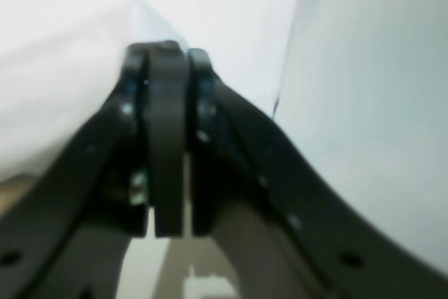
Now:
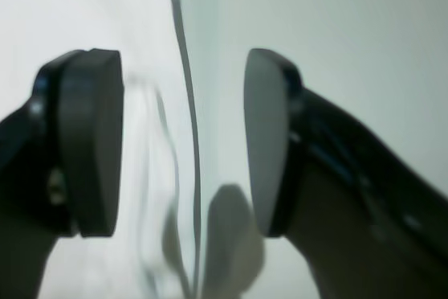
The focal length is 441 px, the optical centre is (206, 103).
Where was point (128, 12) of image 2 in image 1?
out of view
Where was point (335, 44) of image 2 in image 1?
out of view
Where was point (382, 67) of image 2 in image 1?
out of view
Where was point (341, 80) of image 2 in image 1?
out of view
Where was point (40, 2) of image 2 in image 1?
out of view
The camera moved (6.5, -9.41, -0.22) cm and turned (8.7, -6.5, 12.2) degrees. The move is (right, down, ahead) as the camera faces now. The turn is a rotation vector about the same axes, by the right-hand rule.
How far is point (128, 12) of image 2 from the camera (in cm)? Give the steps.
In image 1: out of view, so can't triangulate
Estimated depth ≈ 26.1 cm
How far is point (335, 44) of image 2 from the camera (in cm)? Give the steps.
In image 1: out of view, so can't triangulate
Estimated depth ≈ 22.1 cm
